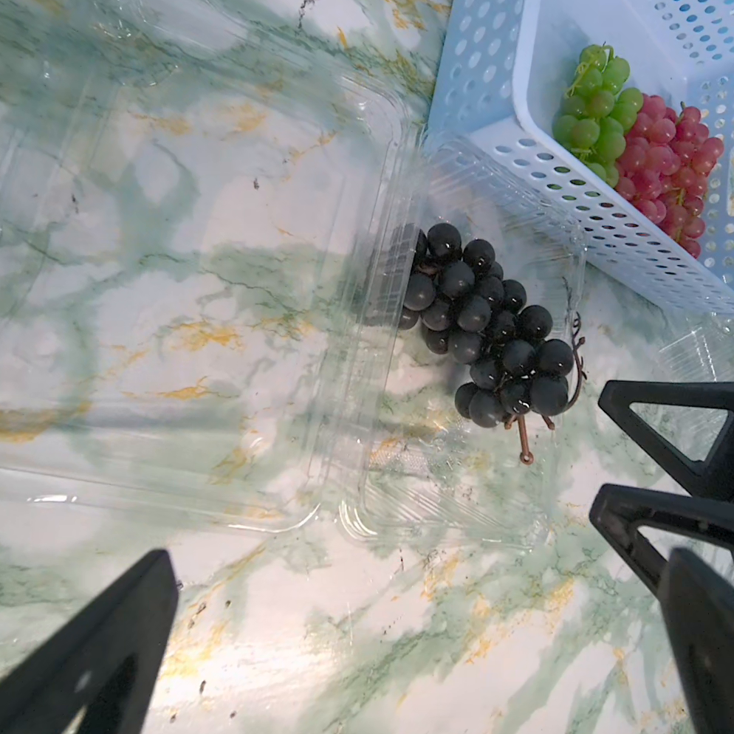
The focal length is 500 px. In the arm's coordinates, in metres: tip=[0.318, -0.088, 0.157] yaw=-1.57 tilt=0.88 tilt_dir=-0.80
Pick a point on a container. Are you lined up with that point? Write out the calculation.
Container: at (166, 359)
Spot straight below the gripper: (179, 453)
Error right in the image ≈ -0.006 m
Error up in the image ≈ 0.036 m
Image right, in the arm's axes = (cos(yaw), sin(yaw)) = (cos(-1.57), sin(-1.57)) = (0.001, -1.000)
Image up, in the arm's axes = (-sin(yaw), cos(yaw)) = (1.000, 0.001)
Move = error right * image right + error up * image up = -0.006 * (0.001, -1.000) + 0.036 * (1.000, 0.001) = (0.036, 0.006) m
Goal = tip + move = (0.318, -0.088) + (0.036, 0.006) = (0.354, -0.082) m
Length of the move = sqrt(0.036^2 + 0.006^2) = 0.036 m
Lined up (within 0.02 m)? 0.036 >= 0.02, so no
